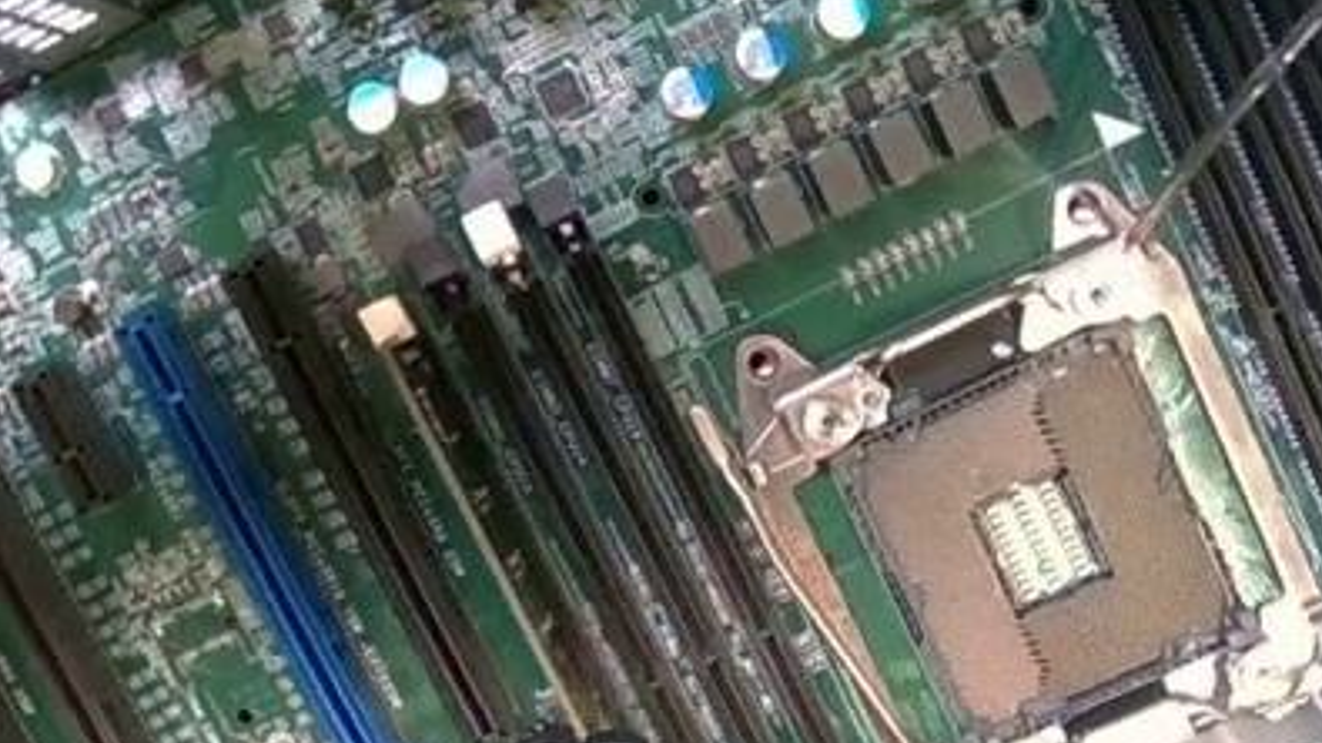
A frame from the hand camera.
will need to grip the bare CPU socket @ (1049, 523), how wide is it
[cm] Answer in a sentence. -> Width-wise, the bare CPU socket @ (1049, 523) comes in at 4.9 centimeters.
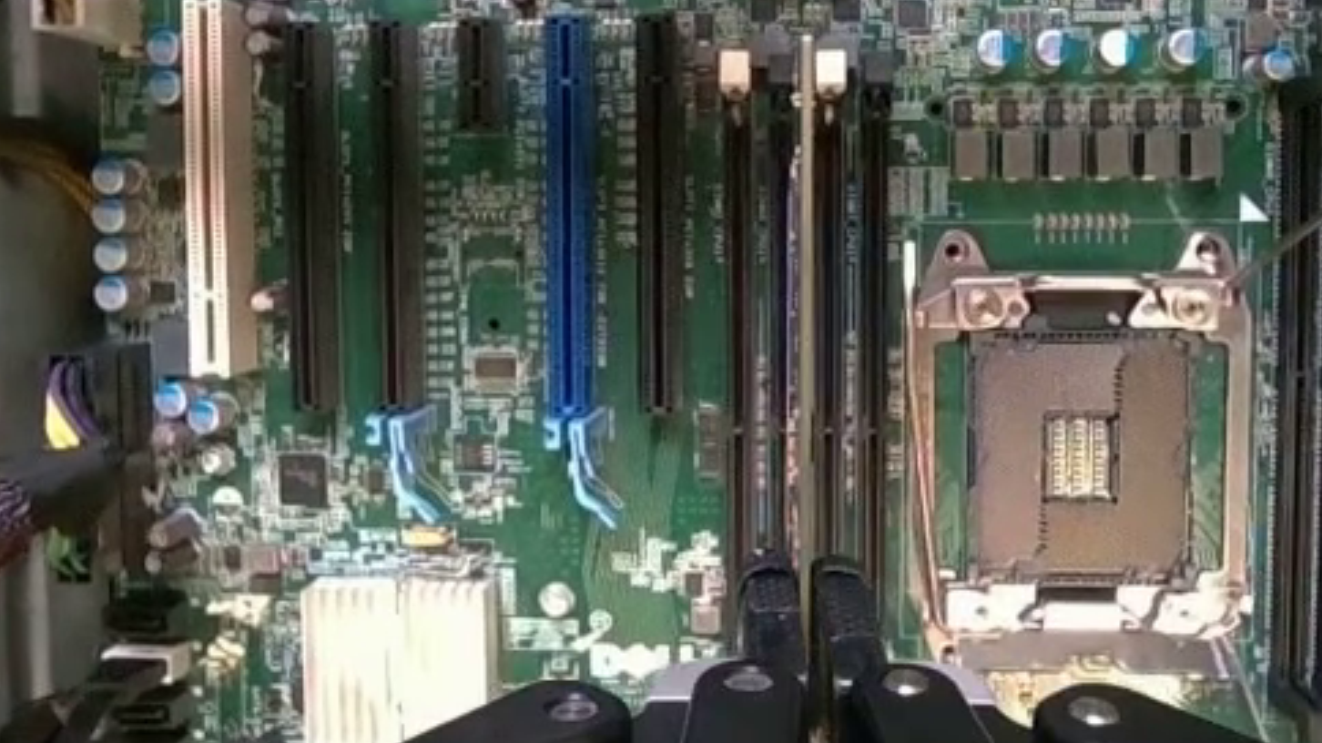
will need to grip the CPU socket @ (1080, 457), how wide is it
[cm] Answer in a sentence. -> Width-wise, the CPU socket @ (1080, 457) comes in at 7.5 centimeters.
